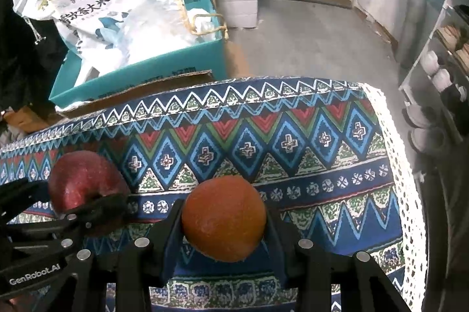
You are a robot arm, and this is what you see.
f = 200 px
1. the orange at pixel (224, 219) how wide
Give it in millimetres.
43
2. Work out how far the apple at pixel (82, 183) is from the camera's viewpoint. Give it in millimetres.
117
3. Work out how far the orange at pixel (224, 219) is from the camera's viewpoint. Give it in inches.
3.5
